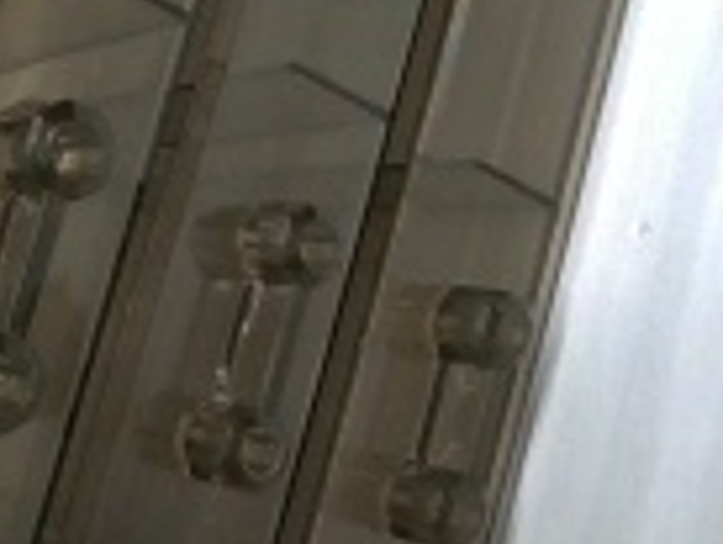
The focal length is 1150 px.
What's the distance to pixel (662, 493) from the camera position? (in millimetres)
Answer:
157 millimetres
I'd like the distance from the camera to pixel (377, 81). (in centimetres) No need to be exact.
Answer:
16 centimetres
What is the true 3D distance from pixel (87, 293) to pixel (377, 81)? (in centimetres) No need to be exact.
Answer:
5 centimetres
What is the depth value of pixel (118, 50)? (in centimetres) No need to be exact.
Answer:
13 centimetres
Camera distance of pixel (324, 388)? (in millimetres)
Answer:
152 millimetres
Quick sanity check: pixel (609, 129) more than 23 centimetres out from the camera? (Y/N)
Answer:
N
